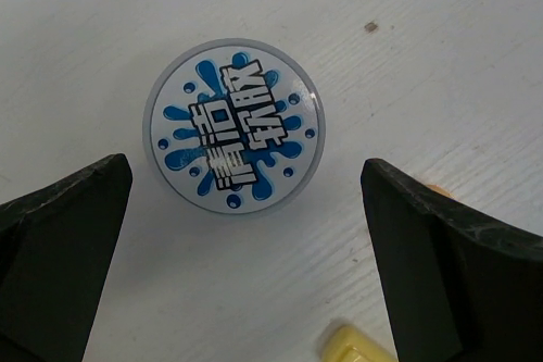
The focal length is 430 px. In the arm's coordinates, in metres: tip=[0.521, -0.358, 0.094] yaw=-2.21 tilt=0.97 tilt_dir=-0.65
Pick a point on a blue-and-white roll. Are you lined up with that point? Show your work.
Blue-and-white roll: at (235, 126)
Spot straight below the gripper: (243, 167)
Error right in the picture ~ -0.003 m
Error up in the picture ~ 0.014 m
Picture right, in the arm's axes = (cos(yaw), sin(yaw)) = (cos(-2.21), sin(-2.21)) = (-0.597, -0.803)
Picture up, in the arm's axes = (-sin(yaw), cos(yaw)) = (0.803, -0.597)
Move = error right * picture right + error up * picture up = -0.003 * (-0.597, -0.803) + 0.014 * (0.803, -0.597) = (0.013, -0.006) m
New position = tip + move = (0.521, -0.358) + (0.013, -0.006) = (0.534, -0.364) m
Length of the move = sqrt(0.013**2 + (-0.006)**2) = 0.014 m
Lined up (within 0.02 m)? 0.014 < 0.02, so yes
